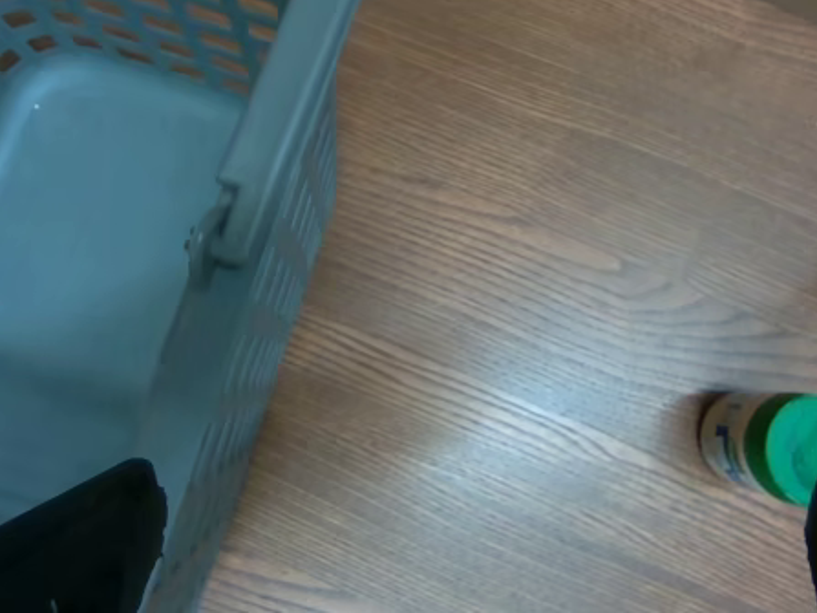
To point right at the basket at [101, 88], the image-frame shift for the gripper is up.
Measured at the fingertips, my distance to the green-lidded jar is 10 inches.
For the fingertips to be even with the basket, the arm must advance 15 inches.
Aligning the TCP with the basket requires a shift to the left.
